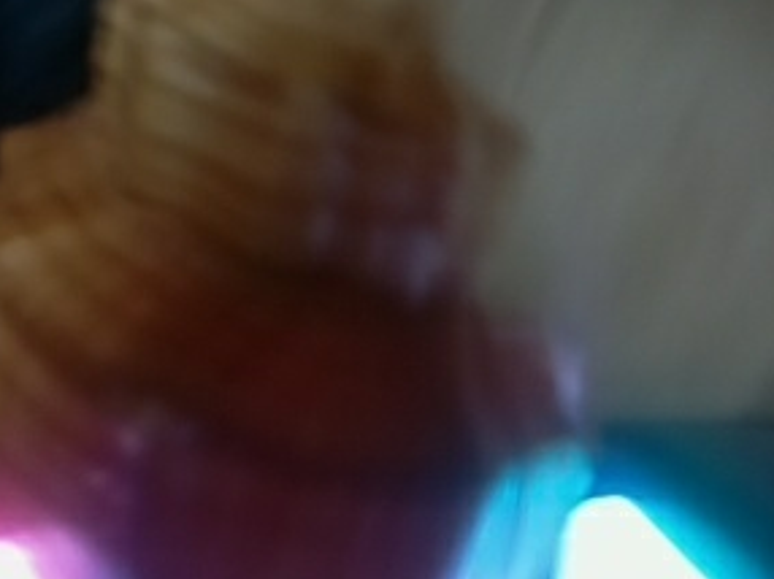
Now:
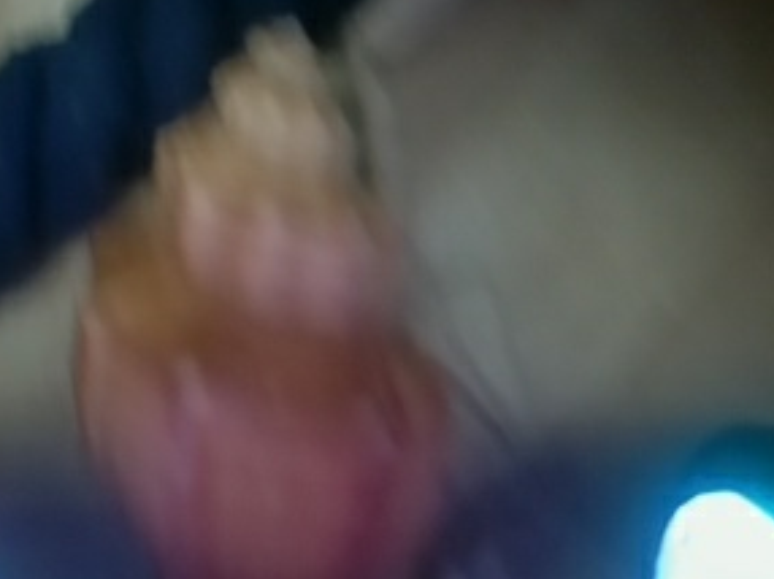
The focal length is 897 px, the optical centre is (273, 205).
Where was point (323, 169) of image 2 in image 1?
moved
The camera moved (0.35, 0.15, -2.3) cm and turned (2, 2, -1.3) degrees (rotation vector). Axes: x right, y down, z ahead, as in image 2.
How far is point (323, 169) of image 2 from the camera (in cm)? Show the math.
Same point in image 1: it moved, so can't triangulate
Depth ≈ 7.6 cm
